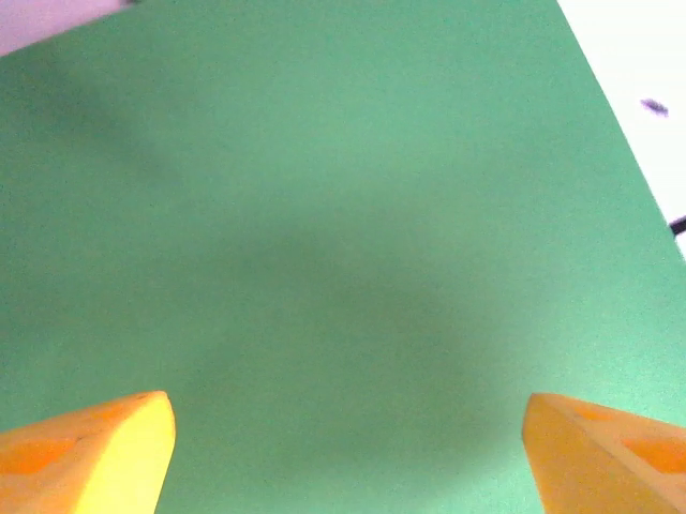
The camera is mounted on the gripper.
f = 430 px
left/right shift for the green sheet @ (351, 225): Right 0.1 centimeters
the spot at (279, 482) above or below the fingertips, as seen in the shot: Below
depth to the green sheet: 11.5 centimeters
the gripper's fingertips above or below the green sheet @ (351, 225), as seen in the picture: Below
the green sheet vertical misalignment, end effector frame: Up 2.9 centimeters
